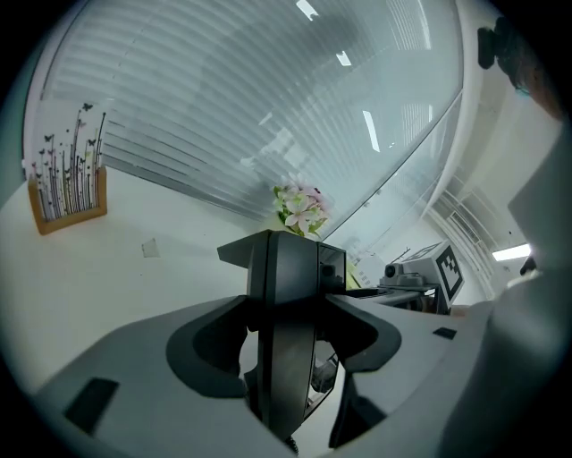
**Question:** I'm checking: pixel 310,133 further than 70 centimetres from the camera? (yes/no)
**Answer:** no

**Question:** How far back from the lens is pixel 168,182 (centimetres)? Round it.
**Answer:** Depth: 23 centimetres.

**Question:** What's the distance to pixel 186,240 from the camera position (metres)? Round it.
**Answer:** I'd say 0.19 metres.

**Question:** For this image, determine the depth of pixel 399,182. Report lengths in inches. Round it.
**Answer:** Around 26 inches.

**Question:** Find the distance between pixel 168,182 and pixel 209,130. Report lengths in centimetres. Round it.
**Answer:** Best guess: 14 centimetres.

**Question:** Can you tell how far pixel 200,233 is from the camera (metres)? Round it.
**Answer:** About 0.22 metres from the camera.

